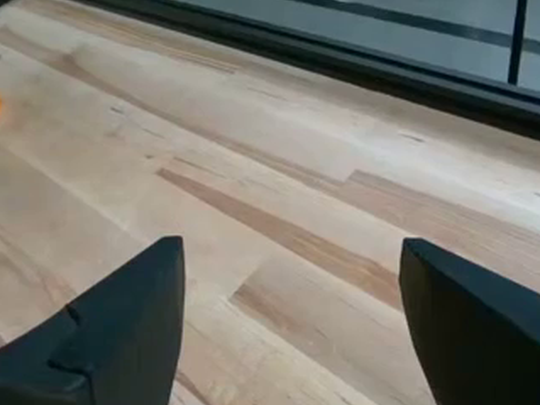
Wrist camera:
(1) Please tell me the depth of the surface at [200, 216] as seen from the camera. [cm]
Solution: 33.9 cm
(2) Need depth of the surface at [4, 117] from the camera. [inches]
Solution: 18.1 in
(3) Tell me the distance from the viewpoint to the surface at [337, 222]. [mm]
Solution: 315 mm
